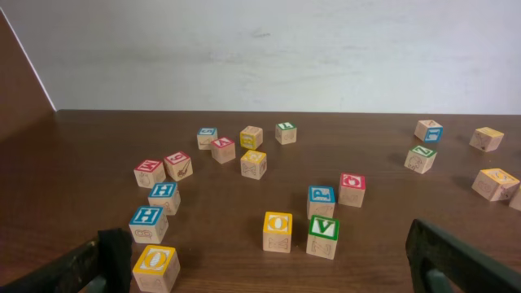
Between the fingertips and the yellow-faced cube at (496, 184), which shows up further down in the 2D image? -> In the 2D image, the fingertips appear further down.
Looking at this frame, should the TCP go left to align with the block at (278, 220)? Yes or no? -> no
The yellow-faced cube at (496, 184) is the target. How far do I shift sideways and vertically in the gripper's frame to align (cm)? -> Move 30.9 cm to the right and 12.2 cm down.
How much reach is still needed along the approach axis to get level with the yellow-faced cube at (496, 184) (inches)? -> Looks like 8.5 in.
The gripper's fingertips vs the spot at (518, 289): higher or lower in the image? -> In the image, the gripper's fingertips appear higher than the spot at (518, 289).
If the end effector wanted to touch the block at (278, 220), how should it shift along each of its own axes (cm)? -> The fingertips will meet the block at (278, 220) after a gripper-frame move of 1.9 cm to the right, 12.9 cm down and 15.4 cm forward.
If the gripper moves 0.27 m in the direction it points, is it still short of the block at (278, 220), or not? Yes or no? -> no
